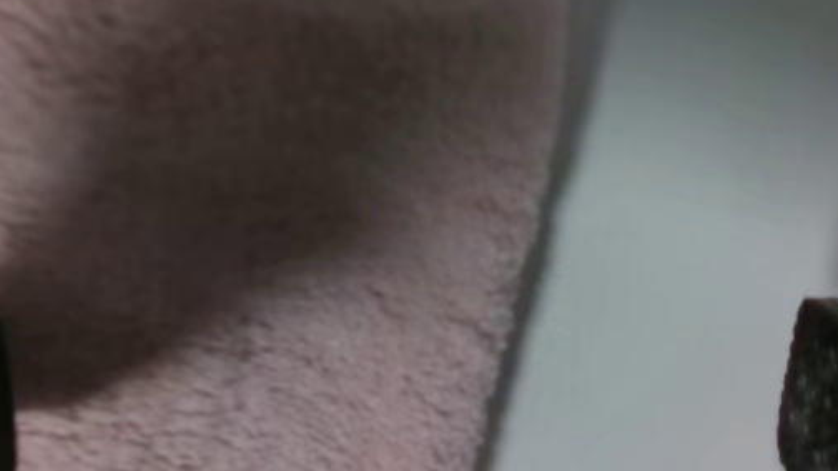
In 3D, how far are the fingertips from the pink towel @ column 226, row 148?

Measured at the fingertips, my distance to the pink towel @ column 226, row 148 is 3.5 cm.

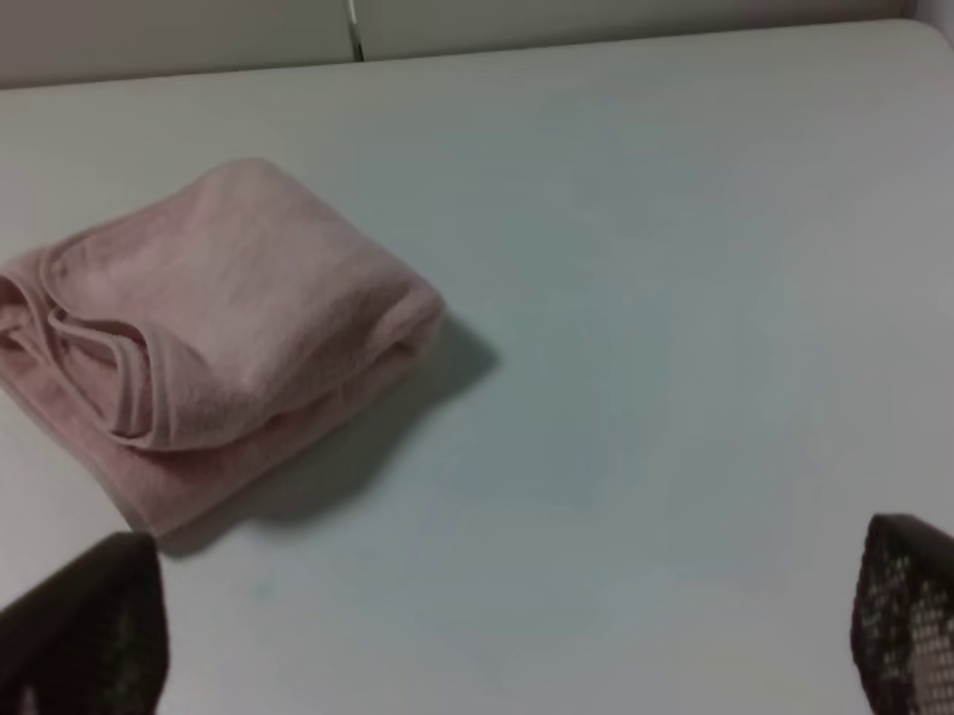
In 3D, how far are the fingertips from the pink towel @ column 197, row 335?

Measured at the fingertips, my distance to the pink towel @ column 197, row 335 is 34.2 cm.

